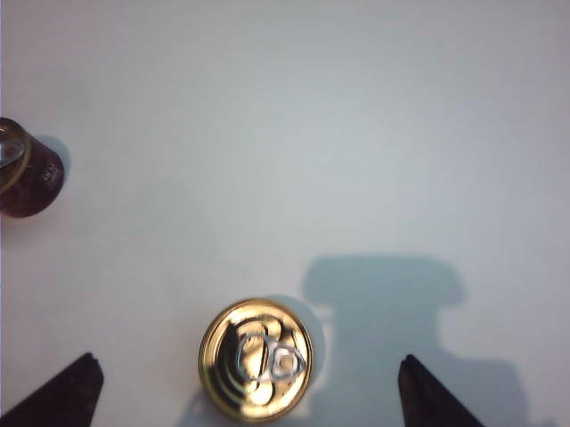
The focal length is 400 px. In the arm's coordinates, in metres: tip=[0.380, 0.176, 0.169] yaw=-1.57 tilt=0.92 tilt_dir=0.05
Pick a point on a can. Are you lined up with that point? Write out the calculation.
Can: pixel (256, 350)
Spot straight below the gripper: (285, 368)
Offset right in the picture ~ -0.013 m
Offset up in the picture ~ 0.007 m
Picture right, in the arm's axes = (cos(yaw), sin(yaw)) = (cos(-1.57), sin(-1.57)) = (0.001, -1.000)
Picture up, in the arm's axes = (-sin(yaw), cos(yaw)) = (1.000, 0.001)
Move = offset right * picture right + offset up * picture up = -0.013 * (0.001, -1.000) + 0.007 * (1.000, 0.001) = (0.007, 0.013) m
Target = tip + move = (0.380, 0.176) + (0.007, 0.013) = (0.387, 0.189) m
Length of the move = sqrt(0.007**2 + 0.013**2) = 0.015 m
Lined up (within 0.02 m)? 0.015 < 0.02, so yes
